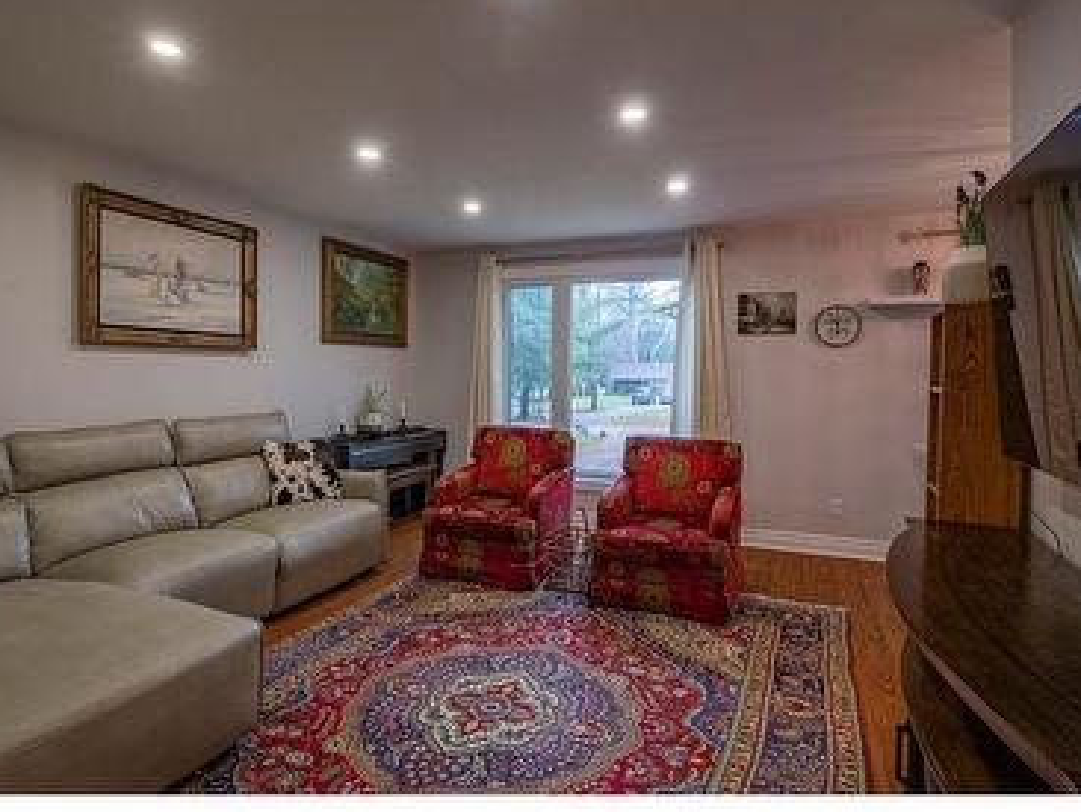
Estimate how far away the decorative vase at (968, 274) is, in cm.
180.8
